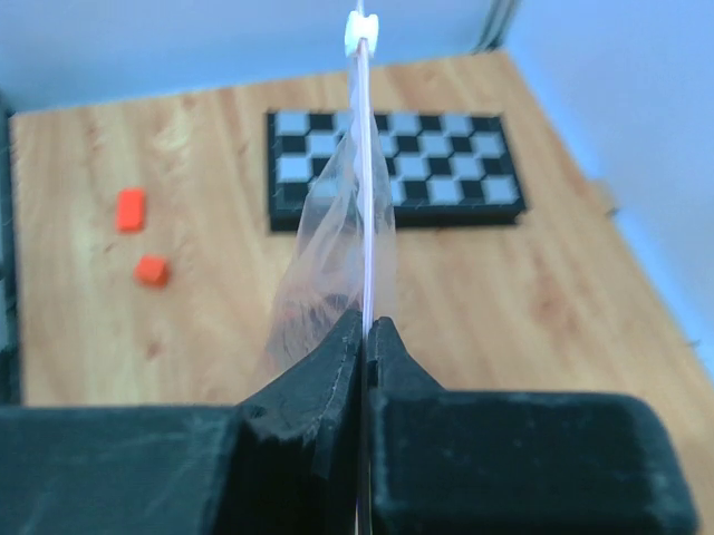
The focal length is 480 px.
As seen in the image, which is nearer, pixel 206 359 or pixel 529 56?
pixel 206 359

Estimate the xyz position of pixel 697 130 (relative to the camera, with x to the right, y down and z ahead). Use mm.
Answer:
(380, -152, 504)

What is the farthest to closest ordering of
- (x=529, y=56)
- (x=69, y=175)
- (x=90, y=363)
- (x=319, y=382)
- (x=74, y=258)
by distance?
(x=529, y=56) → (x=69, y=175) → (x=74, y=258) → (x=90, y=363) → (x=319, y=382)

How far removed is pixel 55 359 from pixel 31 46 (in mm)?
386

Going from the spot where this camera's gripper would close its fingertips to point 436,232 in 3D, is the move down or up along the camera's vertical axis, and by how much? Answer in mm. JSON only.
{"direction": "up", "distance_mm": 61}

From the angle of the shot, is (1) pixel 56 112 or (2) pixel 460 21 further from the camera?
(2) pixel 460 21

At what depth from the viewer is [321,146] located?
0.587 metres

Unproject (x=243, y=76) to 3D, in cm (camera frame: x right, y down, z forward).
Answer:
(-16.6, -28.3, 71.6)

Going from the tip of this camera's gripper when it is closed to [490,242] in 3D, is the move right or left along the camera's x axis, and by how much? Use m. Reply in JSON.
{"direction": "right", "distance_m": 0.165}

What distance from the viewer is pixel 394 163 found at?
586 mm

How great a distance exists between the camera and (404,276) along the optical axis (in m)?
0.560

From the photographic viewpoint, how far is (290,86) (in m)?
0.679

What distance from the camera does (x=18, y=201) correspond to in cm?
55.7

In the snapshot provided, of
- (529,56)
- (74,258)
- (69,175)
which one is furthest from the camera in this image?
(529,56)

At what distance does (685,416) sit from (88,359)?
2.104 feet

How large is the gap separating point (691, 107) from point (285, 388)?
0.603m

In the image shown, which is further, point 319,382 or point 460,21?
point 460,21

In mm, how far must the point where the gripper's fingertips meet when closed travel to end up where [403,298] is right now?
402

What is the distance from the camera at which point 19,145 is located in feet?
1.939

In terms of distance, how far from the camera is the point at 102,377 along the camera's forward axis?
0.480 m

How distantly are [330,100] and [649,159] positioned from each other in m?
0.427

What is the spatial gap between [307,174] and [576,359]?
0.378m

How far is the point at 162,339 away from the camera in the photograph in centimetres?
50.2

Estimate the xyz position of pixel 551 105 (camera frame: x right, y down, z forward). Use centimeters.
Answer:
(29.8, -24.8, 70.8)

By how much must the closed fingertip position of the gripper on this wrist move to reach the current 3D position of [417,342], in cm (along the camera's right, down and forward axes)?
(6.4, 6.6, 37.6)

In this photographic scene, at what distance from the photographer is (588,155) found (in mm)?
666

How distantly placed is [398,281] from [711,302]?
0.372m
